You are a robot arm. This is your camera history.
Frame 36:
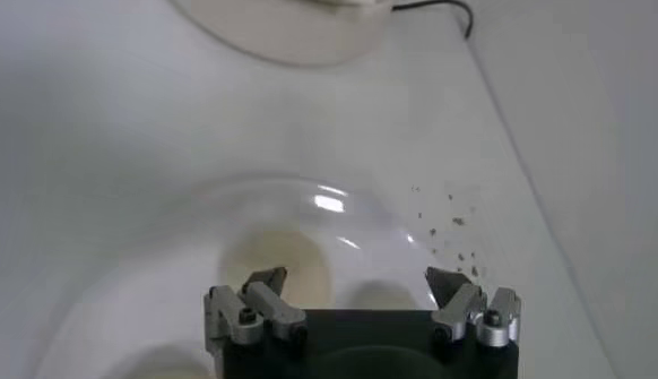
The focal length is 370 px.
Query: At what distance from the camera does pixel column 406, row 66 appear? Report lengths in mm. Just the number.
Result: 494
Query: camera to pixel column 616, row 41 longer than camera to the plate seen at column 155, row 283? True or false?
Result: True.
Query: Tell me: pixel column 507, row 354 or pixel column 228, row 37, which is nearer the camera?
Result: pixel column 507, row 354
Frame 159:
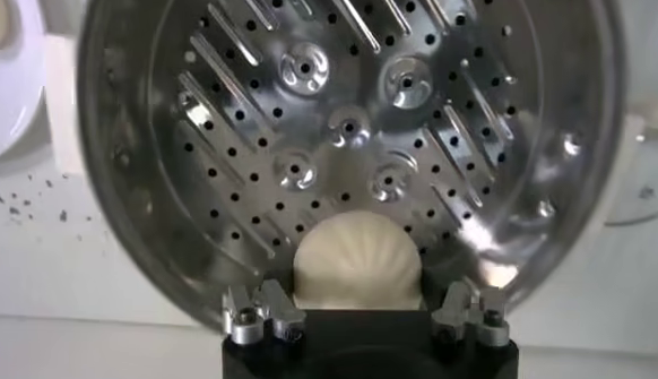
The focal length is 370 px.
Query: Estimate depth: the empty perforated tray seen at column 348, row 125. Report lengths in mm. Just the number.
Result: 272
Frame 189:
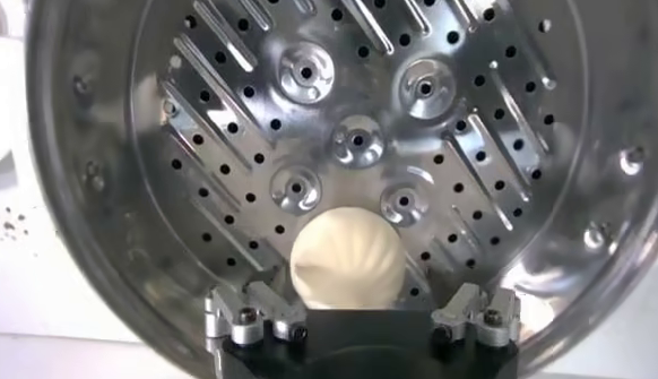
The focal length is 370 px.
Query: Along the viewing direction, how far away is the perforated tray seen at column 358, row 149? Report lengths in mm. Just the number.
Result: 238
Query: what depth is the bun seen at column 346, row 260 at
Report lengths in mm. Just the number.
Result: 242
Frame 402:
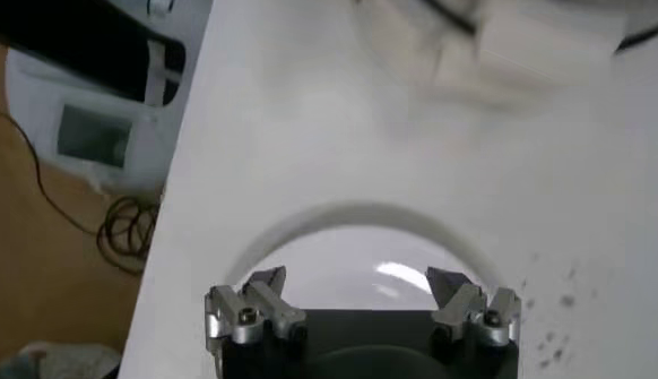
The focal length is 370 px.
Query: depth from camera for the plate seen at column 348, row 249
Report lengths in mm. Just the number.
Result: 374
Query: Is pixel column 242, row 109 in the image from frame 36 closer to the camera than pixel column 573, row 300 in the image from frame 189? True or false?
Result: False.
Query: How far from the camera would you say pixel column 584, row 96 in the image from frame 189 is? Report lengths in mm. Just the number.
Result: 216
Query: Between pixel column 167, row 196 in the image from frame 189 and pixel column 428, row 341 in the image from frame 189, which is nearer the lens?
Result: pixel column 428, row 341 in the image from frame 189
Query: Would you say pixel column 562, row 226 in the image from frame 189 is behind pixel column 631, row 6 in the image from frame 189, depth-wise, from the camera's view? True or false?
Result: True.
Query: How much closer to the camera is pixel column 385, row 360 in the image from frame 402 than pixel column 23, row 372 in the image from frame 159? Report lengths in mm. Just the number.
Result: 293
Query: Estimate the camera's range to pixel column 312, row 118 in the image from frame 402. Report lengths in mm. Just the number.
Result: 402
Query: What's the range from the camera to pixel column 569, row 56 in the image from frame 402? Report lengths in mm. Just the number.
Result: 205
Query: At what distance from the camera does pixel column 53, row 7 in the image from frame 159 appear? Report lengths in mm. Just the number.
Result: 372
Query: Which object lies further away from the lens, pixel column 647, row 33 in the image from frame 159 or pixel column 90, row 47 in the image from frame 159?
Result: pixel column 647, row 33 in the image from frame 159
